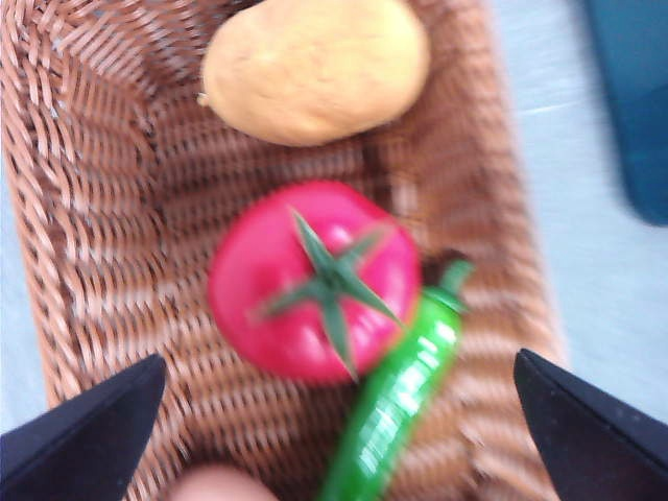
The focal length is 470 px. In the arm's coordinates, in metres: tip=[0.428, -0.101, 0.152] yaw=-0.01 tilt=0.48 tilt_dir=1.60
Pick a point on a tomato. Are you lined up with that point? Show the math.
Tomato: pixel (263, 265)
Where the gripper would land: (347, 350)
Error right in the picture: about -0.030 m
Error up in the picture: about 0.031 m
Picture right, in the arm's axes = (cos(yaw), sin(yaw)) = (cos(-0.01), sin(-0.01)) = (1.000, -0.010)
Picture up, in the arm's axes = (-sin(yaw), cos(yaw)) = (0.010, 1.000)
Move = error right * picture right + error up * picture up = -0.030 * (1.000, -0.010) + 0.031 * (0.010, 1.000) = (-0.030, 0.031) m
New position = tip + move = (0.428, -0.101) + (-0.030, 0.031) = (0.398, -0.070) m
Distance to move = sqrt((-0.030)^2 + 0.031^2) = 0.043 m
Lined up (within 0.02 m)? 0.043 >= 0.02, so no
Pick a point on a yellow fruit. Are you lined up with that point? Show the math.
Yellow fruit: pixel (300, 72)
Where the gripper would land: (347, 350)
Error right in the picture: about -0.017 m
Error up in the picture: about 0.103 m
Picture right, in the arm's axes = (cos(yaw), sin(yaw)) = (cos(-0.01), sin(-0.01)) = (1.000, -0.010)
Picture up, in the arm's axes = (-sin(yaw), cos(yaw)) = (0.010, 1.000)
Move = error right * picture right + error up * picture up = -0.017 * (1.000, -0.010) + 0.103 * (0.010, 1.000) = (-0.016, 0.103) m
New position = tip + move = (0.428, -0.101) + (-0.016, 0.103) = (0.412, 0.002) m
Distance to move = sqrt((-0.016)^2 + 0.103^2) = 0.104 m
Lined up (within 0.02 m)? 0.104 >= 0.02, so no
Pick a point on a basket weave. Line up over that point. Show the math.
Basket weave: pixel (128, 176)
Where the gripper would land: (347, 350)
Error right in the picture: about -0.103 m
Error up in the picture: about 0.078 m
Picture right, in the arm's axes = (cos(yaw), sin(yaw)) = (cos(-0.01), sin(-0.01)) = (1.000, -0.010)
Picture up, in the arm's axes = (-sin(yaw), cos(yaw)) = (0.010, 1.000)
Move = error right * picture right + error up * picture up = -0.103 * (1.000, -0.010) + 0.078 * (0.010, 1.000) = (-0.102, 0.079) m
New position = tip + move = (0.428, -0.101) + (-0.102, 0.079) = (0.326, -0.022) m
Distance to move = sqrt((-0.102)^2 + 0.079^2) = 0.129 m
Lined up before moving (within 0.02 m)? 0.129 >= 0.02, so no
